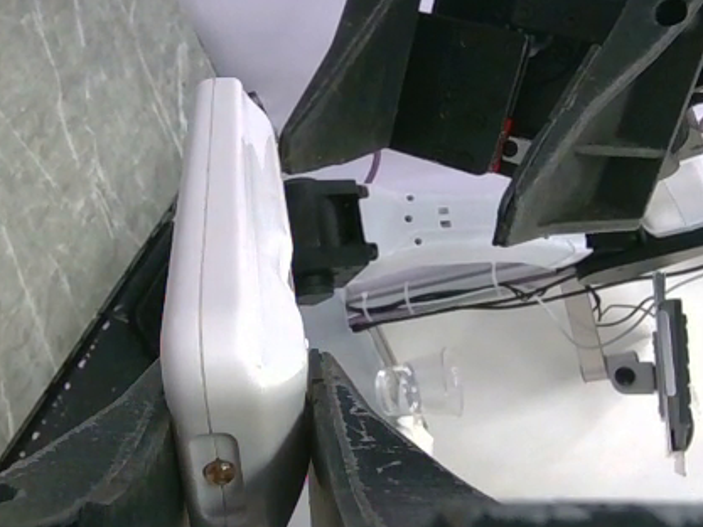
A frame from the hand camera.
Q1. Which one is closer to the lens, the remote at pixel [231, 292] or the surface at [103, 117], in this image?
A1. It looks like the remote at pixel [231, 292] is nearer.

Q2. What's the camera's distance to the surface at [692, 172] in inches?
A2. Around 18.3 in.

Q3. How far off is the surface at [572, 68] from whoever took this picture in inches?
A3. The surface at [572, 68] sits about 9.9 in away.

